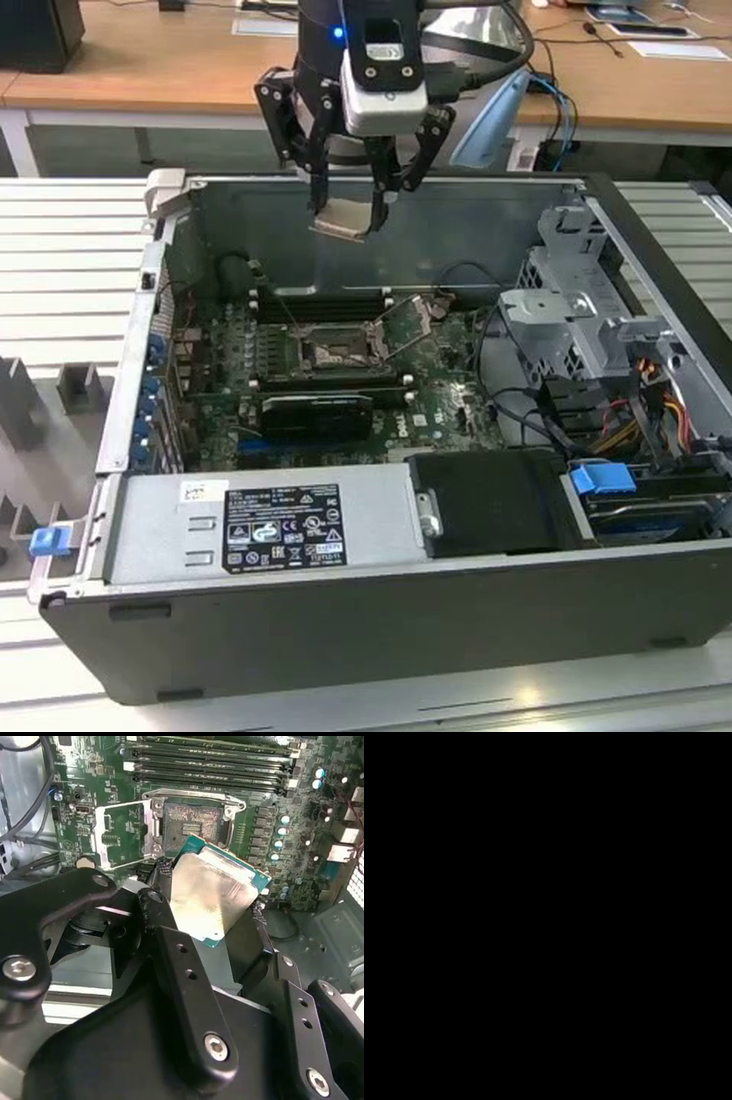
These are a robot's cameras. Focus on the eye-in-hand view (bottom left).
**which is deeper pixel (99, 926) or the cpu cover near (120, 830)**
The cpu cover near (120, 830) is more distant.

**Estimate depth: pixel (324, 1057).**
Roughly 74 mm from the viewpoint.

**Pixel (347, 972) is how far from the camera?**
Looks like 251 mm.

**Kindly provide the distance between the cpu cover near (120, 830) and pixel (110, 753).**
Somewhere around 72 mm.

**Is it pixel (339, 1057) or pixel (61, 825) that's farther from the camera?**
Pixel (61, 825) is the farther one.

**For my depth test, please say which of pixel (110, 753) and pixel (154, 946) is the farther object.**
Pixel (110, 753) is further away.

